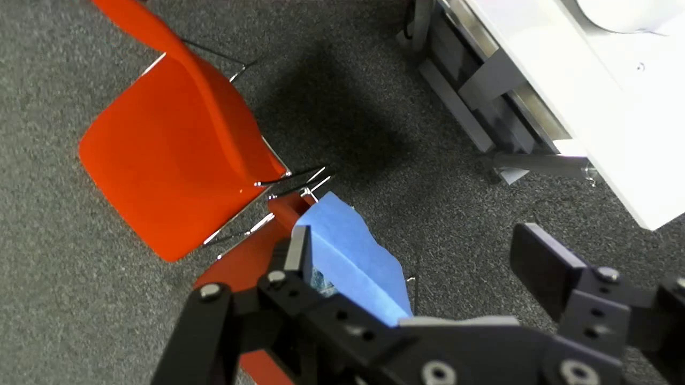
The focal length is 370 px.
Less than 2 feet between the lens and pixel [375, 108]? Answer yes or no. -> No
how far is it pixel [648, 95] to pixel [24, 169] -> About 6.6 feet
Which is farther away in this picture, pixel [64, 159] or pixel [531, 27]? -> Pixel [64, 159]
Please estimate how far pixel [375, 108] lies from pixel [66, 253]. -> About 4.7 feet
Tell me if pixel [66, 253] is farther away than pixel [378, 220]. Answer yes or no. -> Yes
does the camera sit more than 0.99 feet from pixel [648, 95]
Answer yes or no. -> Yes
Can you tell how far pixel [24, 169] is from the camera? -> About 5.0 feet
